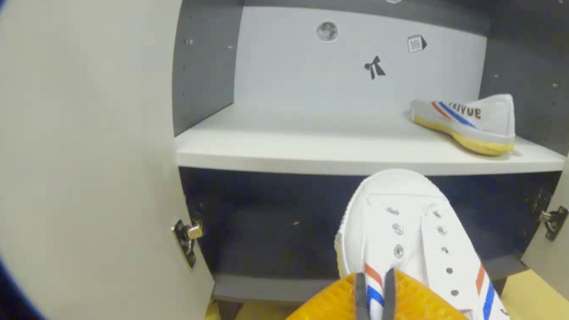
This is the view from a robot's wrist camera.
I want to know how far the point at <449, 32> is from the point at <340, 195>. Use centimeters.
52.1 cm
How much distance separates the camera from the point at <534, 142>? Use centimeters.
34.6 cm
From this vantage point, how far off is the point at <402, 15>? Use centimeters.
50.7 cm
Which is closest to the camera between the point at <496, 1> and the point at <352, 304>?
the point at <352, 304>
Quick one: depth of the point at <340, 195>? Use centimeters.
52.4 cm
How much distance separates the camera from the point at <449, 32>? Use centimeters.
50.8 cm
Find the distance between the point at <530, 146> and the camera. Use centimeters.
33.0 cm
